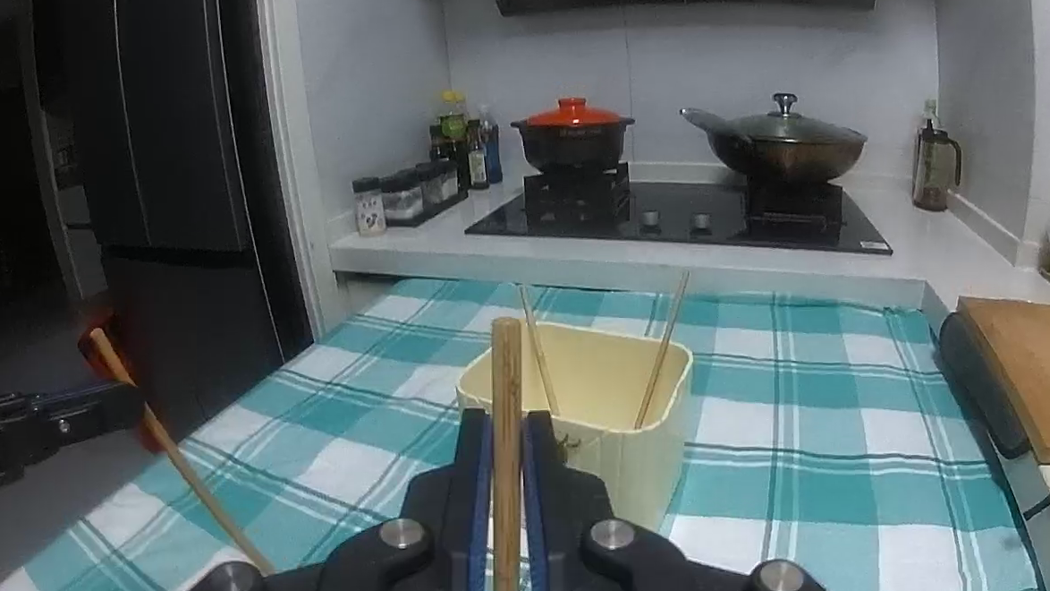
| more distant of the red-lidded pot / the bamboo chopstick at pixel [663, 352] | The red-lidded pot. |
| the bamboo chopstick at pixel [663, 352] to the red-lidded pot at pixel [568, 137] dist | 66.9 cm. |
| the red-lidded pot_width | 20.4 cm. |
